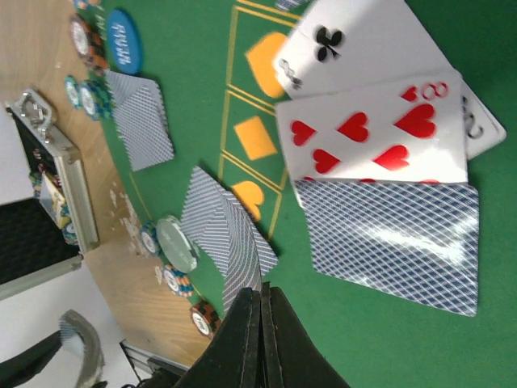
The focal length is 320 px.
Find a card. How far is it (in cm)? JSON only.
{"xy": [390, 131], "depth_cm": 12.7}
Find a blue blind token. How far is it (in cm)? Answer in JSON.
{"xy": [124, 44], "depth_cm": 24.8}
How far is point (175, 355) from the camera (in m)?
0.501
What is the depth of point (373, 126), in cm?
13.2
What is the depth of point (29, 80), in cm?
49.7
